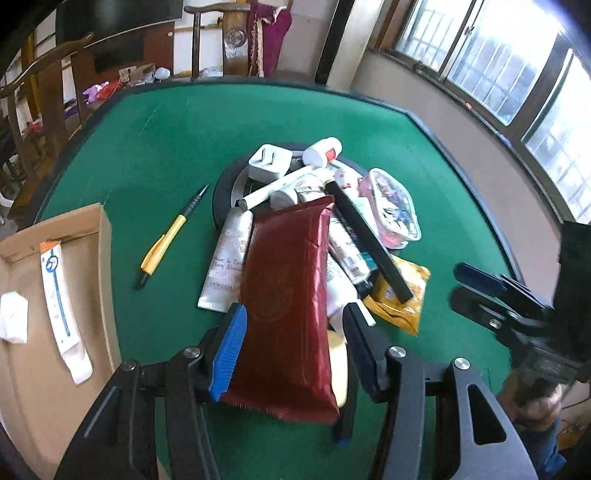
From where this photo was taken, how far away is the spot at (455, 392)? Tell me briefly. Depth: 0.048 m.
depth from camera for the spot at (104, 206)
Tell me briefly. Somewhere near 0.197 m.
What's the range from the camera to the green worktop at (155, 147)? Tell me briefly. About 0.263 m.
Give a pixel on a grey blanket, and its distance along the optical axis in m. I don't see any grey blanket in this image.
